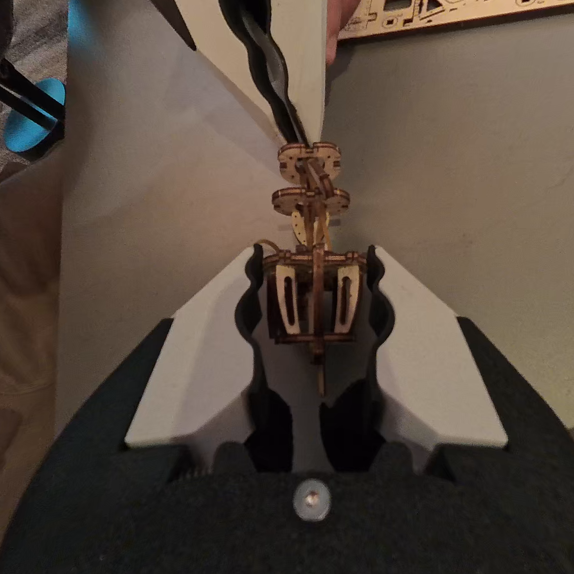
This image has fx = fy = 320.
camera range to pixel (413,75): 6.9 in.
camera depth of pixel (281,117): 5.8 in.
pixel (470,197) distance from lens: 5.8 in.
